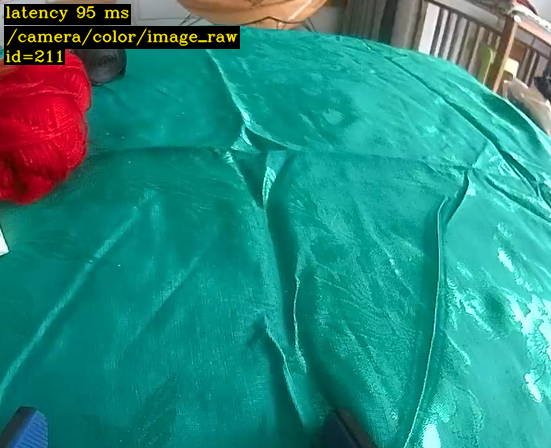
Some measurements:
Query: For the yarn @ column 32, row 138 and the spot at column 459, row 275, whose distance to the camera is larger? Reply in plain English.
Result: That would be the spot at column 459, row 275.
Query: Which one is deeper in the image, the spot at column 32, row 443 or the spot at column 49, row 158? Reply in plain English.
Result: The spot at column 49, row 158 is more distant.
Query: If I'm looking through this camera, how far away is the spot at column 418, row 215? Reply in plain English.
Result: It's 20.6cm away.
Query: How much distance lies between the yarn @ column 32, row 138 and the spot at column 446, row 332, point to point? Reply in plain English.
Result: roughly 19.6cm
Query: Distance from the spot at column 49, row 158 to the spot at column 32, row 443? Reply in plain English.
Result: Approximately 12.9cm.
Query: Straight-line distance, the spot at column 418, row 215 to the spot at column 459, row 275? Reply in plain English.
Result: Around 4.2cm.
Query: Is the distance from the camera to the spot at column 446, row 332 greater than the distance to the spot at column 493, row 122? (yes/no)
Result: no
